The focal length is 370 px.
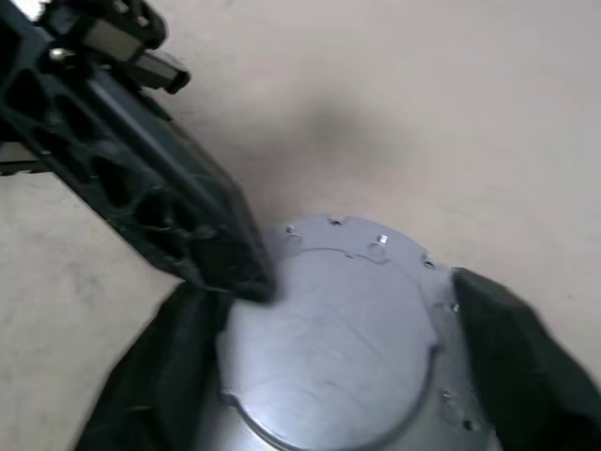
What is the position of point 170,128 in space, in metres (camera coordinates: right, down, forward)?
(-0.025, -0.019, 0.074)

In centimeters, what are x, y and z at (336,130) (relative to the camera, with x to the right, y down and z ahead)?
(1.9, -4.4, 17.3)

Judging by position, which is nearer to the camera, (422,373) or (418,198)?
(422,373)

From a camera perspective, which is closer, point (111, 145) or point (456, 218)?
point (111, 145)

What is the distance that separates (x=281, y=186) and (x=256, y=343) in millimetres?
81

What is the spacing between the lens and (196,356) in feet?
0.253

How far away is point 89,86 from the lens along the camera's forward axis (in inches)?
2.79

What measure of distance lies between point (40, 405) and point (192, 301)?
0.203 feet

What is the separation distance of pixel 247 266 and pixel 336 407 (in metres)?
0.034

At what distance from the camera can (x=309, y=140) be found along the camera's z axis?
16.9 centimetres

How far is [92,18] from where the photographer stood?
7.1cm

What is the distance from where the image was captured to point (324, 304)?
89 mm

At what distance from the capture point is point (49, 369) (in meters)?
0.108

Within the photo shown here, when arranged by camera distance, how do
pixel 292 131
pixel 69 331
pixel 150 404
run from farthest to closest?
1. pixel 292 131
2. pixel 69 331
3. pixel 150 404

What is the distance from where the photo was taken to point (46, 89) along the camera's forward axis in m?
0.072

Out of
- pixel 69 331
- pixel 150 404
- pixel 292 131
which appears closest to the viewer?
pixel 150 404

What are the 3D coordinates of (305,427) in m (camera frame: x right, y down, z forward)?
(0.002, 0.041, 0.074)

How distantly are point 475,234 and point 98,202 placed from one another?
12.5 centimetres

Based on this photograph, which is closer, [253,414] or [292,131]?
[253,414]

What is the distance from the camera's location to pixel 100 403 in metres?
0.062

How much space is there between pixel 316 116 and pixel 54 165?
0.122 meters

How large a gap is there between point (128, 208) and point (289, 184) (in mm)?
82

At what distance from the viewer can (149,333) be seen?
74 millimetres
